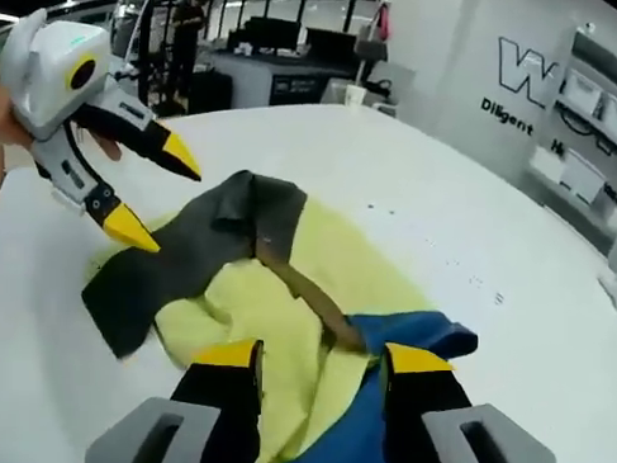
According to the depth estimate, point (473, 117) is 1.9 m from the camera.
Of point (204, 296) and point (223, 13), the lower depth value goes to point (204, 296).
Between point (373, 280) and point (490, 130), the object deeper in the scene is point (490, 130).
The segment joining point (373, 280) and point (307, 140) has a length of 0.4 m.
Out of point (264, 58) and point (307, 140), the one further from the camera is point (264, 58).
